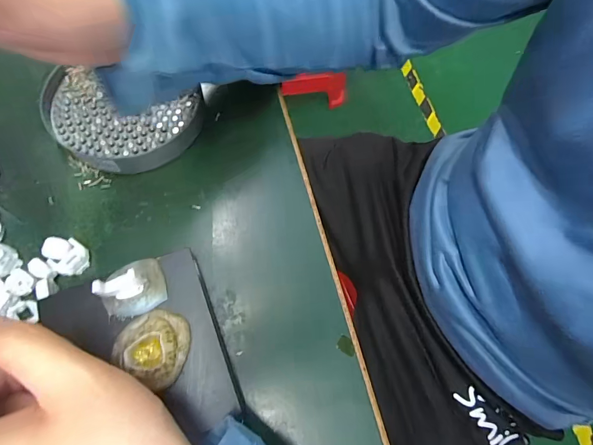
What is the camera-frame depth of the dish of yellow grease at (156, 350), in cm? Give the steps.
Edges: (180, 314), (136, 378)
Real size across the view ≈ 4.3 cm
Apparent size = √((180 − 136)² + (378 − 314)²) = 78 px
Focal length ≈ 350 px
Depth = focal length × real size / apparent size = 350 × 4.3 / 78 = 19.3 cm
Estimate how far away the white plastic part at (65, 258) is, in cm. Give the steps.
Edges: (41, 254), (89, 254)
Real size across the view ≈ 3.2 cm
Apparent size = 89 − 41 = 48 px
Depth = focal length × real size / apparent size = 350 × 3.2 / 48 = 23.3 cm
